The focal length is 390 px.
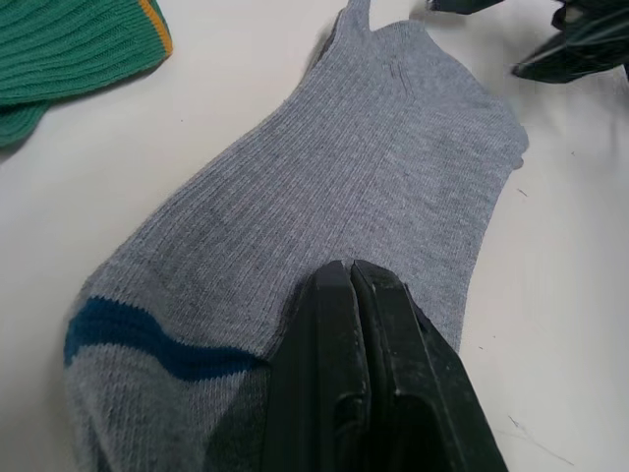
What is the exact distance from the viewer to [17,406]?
0.073 m

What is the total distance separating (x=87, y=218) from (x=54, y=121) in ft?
0.116

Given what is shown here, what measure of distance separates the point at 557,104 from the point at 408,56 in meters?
0.124

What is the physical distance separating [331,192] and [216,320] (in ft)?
0.165

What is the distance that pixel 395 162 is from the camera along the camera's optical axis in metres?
0.129

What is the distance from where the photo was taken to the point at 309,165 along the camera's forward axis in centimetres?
11.4

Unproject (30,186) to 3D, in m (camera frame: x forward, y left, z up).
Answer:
(0.095, 0.070, 0.012)

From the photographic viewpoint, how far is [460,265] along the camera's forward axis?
0.395 feet

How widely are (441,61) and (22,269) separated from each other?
17.0cm

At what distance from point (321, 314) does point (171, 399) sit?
1.27 inches

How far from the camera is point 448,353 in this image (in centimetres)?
6.5

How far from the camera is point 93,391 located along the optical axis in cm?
6.2

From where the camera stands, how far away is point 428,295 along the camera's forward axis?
4.35 inches

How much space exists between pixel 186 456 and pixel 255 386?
0.019 metres

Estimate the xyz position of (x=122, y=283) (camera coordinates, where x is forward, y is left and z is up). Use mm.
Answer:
(74, 37, -9)

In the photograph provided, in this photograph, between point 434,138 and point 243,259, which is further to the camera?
point 434,138

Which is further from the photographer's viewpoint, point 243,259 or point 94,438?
point 243,259

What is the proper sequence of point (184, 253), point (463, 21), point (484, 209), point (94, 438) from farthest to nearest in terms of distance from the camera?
point (463, 21), point (484, 209), point (184, 253), point (94, 438)

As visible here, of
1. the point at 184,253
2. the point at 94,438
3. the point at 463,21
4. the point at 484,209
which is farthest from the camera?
the point at 463,21

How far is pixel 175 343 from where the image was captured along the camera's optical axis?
0.255 feet

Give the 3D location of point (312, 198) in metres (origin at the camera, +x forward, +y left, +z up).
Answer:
(0.110, 0.000, 0.010)

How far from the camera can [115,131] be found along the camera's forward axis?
0.361ft

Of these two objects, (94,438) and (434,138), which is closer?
(94,438)
